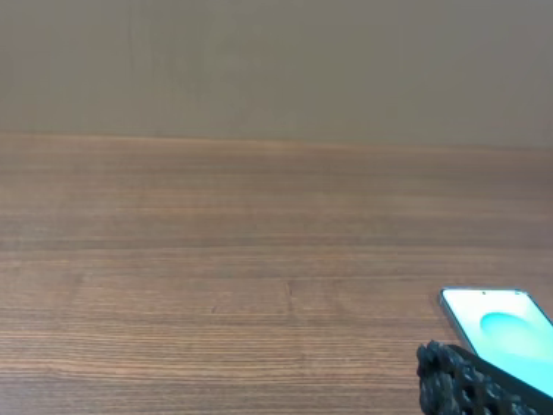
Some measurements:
State whether the phone located at (508, 332) appears left or right of the gripper. Return JSON.
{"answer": "right"}

Determine if the end effector, advanced 30 centimetres along its pointing direction, would still be short of the phone located at (508, 332). Return JSON.
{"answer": false}

